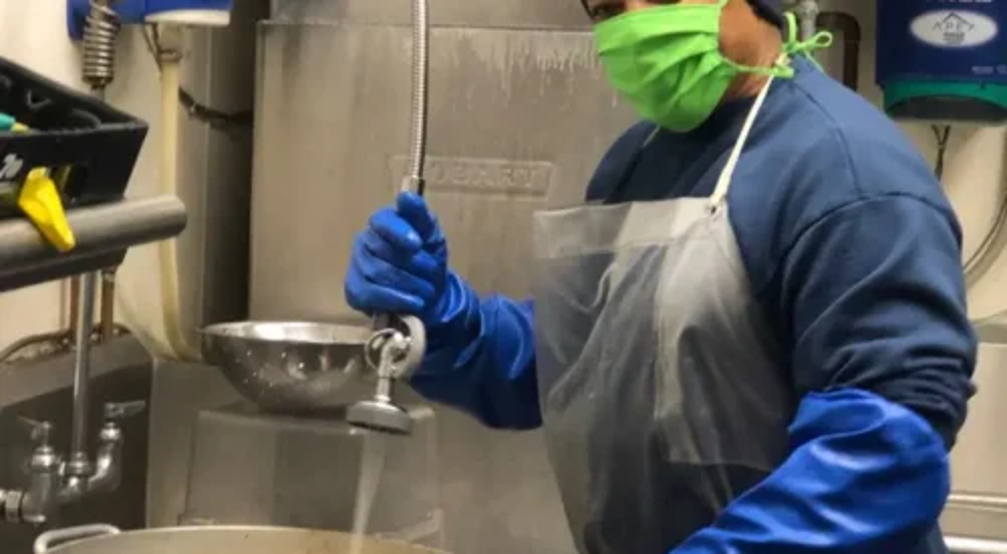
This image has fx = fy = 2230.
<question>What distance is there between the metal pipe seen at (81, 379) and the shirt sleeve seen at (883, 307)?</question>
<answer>127 cm.</answer>
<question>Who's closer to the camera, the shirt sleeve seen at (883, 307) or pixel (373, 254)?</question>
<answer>The shirt sleeve seen at (883, 307).</answer>
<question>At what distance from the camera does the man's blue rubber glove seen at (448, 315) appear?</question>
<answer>303 cm.</answer>
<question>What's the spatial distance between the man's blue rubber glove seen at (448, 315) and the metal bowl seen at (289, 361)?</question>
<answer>34 cm.</answer>
